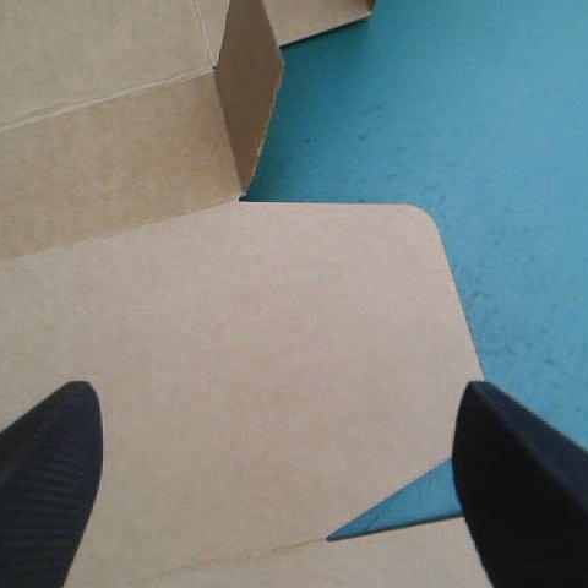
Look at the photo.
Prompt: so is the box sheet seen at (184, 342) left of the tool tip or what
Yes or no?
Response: yes

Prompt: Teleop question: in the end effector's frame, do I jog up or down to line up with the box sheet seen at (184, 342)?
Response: You'd move down.

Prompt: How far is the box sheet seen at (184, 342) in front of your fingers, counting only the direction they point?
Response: Roughly 20.3 cm ahead of the tips.

